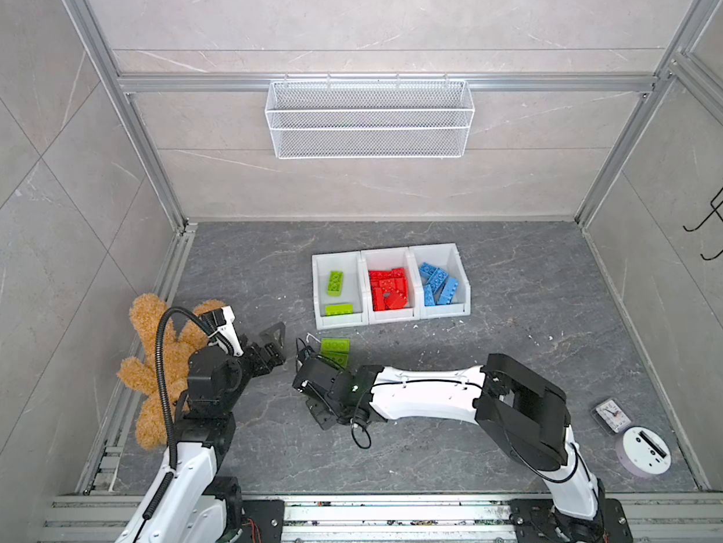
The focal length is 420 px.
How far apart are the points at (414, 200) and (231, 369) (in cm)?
72.1
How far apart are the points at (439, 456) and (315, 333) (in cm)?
37.5
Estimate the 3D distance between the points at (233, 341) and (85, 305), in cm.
36.3
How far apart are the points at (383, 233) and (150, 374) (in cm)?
67.6
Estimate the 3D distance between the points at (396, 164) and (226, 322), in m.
0.624
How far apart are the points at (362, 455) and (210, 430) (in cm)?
33.7
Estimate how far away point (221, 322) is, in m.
0.738
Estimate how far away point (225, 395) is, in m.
0.678
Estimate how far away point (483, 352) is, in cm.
97.4
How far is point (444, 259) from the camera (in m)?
1.097
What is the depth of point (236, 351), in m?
0.736
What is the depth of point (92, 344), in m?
0.885
